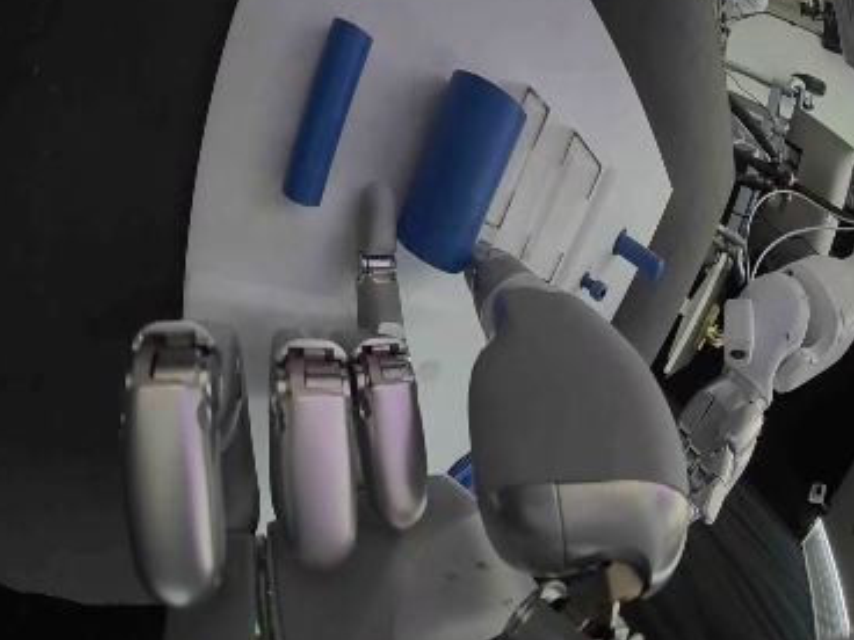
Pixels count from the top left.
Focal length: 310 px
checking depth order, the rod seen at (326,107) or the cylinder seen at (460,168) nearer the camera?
rod

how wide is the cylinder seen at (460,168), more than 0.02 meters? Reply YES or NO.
YES.

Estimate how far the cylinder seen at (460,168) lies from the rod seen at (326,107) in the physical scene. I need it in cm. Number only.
5.1

